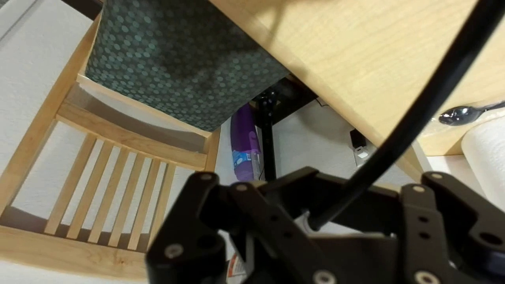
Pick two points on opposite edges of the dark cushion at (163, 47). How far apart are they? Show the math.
Physical size ≈ 40.7 cm
Endpoints: (101, 19), (262, 91)
Apparent size = √((262 − 101)² + (91 − 19)²) = 176 px
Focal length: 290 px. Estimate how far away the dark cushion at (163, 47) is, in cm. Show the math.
Depth = focal length × physical size / apparent size = 290 × 40.7 / 176 = 67.1 cm
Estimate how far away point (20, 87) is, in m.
0.739
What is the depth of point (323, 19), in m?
0.280
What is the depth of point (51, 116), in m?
0.680
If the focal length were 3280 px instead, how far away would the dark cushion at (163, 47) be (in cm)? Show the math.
Depth = focal length × physical size / apparent size = 3280 × 40.7 / 176 = 758.5 cm
